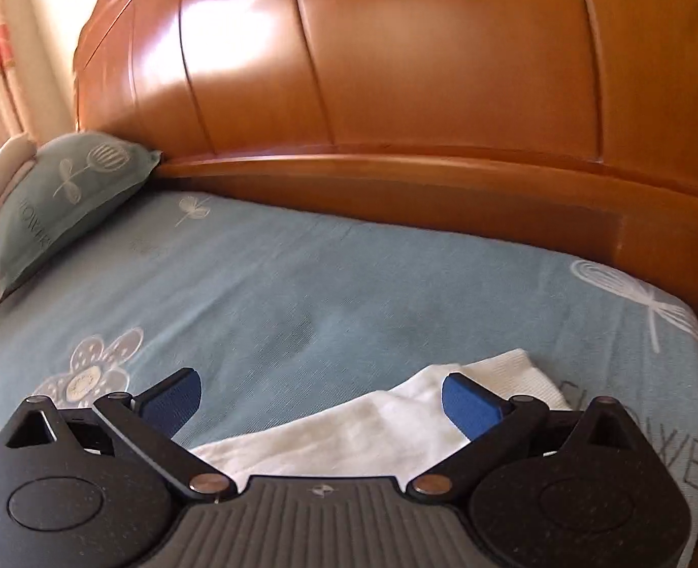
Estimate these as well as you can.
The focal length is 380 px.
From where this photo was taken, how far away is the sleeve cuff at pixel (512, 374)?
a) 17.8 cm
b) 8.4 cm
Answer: a
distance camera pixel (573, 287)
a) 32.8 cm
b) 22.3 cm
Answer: b
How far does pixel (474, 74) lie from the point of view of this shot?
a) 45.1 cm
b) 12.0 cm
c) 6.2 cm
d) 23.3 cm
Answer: d
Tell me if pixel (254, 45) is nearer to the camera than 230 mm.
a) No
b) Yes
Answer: a
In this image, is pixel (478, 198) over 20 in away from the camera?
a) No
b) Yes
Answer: a
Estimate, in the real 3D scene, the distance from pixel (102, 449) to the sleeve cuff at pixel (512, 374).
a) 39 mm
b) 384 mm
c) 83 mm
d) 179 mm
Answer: d
